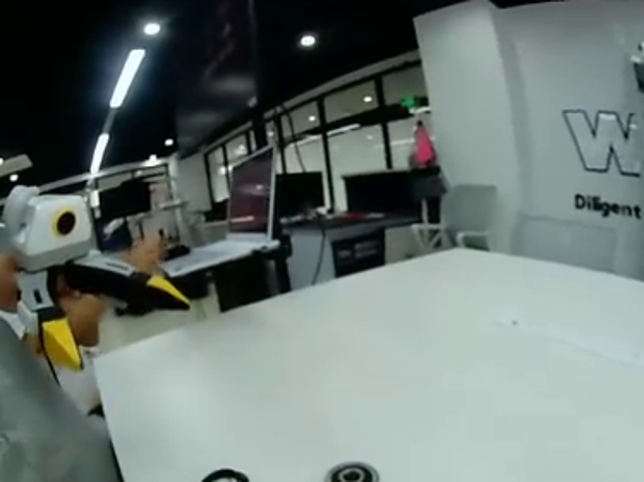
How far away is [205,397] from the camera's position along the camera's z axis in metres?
0.391

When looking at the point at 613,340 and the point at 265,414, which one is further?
the point at 613,340

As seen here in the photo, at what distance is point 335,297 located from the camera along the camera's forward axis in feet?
2.460

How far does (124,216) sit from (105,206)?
21.2cm

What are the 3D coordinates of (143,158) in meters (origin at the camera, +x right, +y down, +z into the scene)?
(-2.479, -1.298, 4.663)

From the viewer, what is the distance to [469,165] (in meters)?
2.353

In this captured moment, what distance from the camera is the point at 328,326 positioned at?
0.589m

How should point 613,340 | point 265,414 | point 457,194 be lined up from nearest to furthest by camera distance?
point 265,414
point 613,340
point 457,194

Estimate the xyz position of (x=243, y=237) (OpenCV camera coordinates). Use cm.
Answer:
(-21.1, -1.3, 96.6)

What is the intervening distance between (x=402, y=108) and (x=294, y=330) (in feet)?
10.707

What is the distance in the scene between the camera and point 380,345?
50.0 centimetres

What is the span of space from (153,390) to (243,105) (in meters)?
0.555

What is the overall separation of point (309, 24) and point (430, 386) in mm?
3317

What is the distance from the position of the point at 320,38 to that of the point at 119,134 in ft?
8.602

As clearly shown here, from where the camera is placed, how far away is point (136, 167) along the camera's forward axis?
4.451 metres

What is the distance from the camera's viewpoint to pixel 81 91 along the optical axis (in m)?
2.729

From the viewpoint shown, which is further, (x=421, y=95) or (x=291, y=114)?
(x=291, y=114)

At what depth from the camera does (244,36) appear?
2.143 feet

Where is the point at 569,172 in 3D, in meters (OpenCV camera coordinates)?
(1.574, -0.546, 1.934)

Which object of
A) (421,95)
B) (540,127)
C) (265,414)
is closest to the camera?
(265,414)

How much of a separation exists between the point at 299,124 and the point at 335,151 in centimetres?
69.7

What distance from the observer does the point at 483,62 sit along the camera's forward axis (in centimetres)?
212.8

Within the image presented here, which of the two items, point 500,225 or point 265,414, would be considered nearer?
point 265,414
